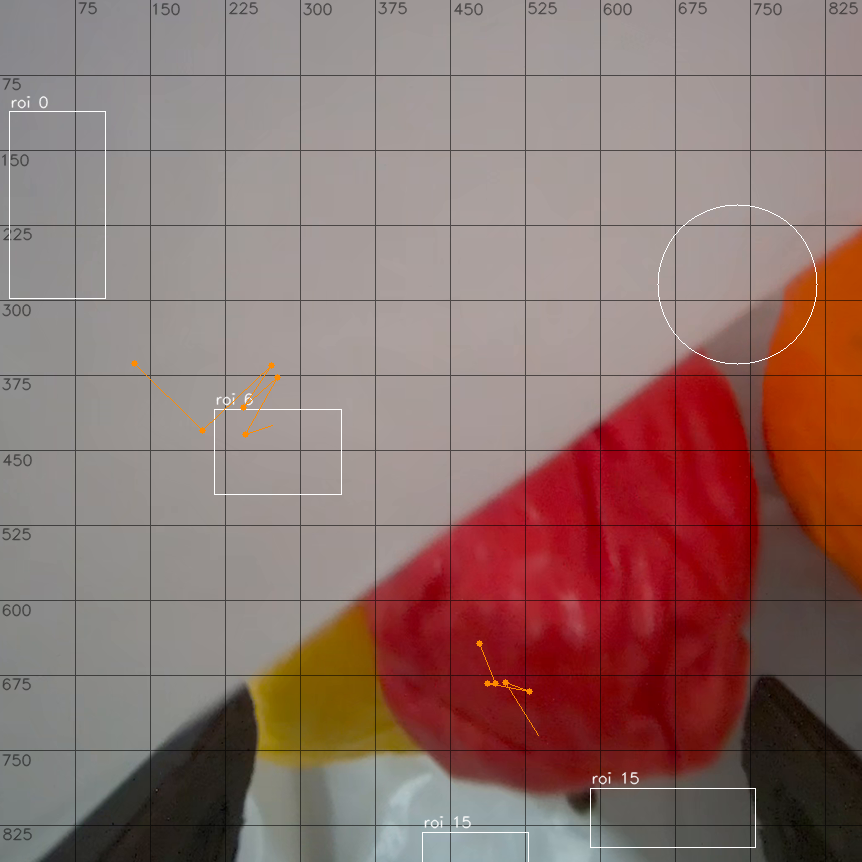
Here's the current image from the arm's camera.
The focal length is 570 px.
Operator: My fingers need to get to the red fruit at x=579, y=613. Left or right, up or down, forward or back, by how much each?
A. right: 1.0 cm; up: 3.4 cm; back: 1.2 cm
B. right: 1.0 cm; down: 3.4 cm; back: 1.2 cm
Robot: A.
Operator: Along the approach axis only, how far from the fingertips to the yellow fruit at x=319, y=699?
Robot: 1.1 cm
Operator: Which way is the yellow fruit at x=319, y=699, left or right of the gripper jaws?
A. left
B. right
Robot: A.
